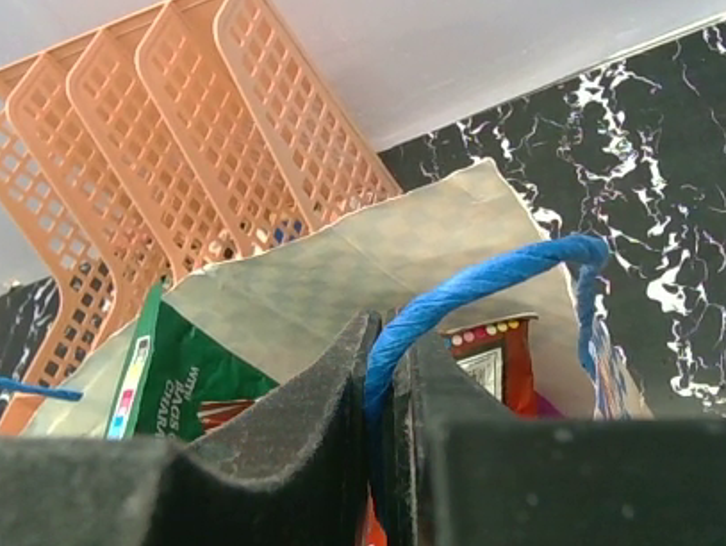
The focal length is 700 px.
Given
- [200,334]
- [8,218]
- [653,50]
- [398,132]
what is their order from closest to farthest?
[200,334]
[653,50]
[398,132]
[8,218]

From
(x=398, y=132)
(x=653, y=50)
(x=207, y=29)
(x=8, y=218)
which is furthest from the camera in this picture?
(x=8, y=218)

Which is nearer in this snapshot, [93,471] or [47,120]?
[93,471]

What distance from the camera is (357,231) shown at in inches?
11.70

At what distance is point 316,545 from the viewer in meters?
0.07

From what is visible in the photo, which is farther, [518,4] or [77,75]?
[518,4]

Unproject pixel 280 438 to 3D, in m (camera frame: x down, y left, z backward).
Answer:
(0.019, 0.009, -0.084)

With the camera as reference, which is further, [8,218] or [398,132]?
[8,218]

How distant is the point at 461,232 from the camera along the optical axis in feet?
0.96

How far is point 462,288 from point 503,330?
0.25m

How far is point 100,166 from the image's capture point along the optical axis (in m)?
0.70

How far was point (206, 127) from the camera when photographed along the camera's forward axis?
604 mm

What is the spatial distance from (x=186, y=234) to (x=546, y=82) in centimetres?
39.4

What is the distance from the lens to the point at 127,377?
0.32 meters

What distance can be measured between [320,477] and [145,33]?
2.017 feet

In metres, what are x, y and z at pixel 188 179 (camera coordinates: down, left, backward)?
(-0.091, 0.166, -0.687)

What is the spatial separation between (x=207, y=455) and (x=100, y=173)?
2.225 feet

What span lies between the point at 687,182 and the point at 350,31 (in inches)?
14.28

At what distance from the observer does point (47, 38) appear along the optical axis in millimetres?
743

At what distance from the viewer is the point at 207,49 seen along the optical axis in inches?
23.90

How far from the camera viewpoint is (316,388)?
0.10 m

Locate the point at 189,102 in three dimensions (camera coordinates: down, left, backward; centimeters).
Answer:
(-14.2, 14.3, -59.1)

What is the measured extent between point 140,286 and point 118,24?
0.828 feet
